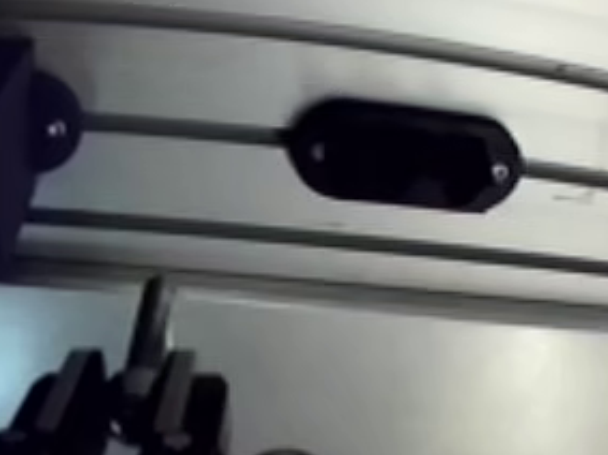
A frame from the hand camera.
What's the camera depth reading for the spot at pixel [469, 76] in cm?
35.1 cm
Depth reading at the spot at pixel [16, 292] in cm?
38.0 cm
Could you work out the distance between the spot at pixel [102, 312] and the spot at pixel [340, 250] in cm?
11.9 cm
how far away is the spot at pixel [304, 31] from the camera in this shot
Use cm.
34.2 cm
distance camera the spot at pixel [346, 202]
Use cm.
38.0 cm
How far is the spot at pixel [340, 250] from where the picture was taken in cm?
39.5 cm
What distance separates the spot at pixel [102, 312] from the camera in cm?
39.0 cm
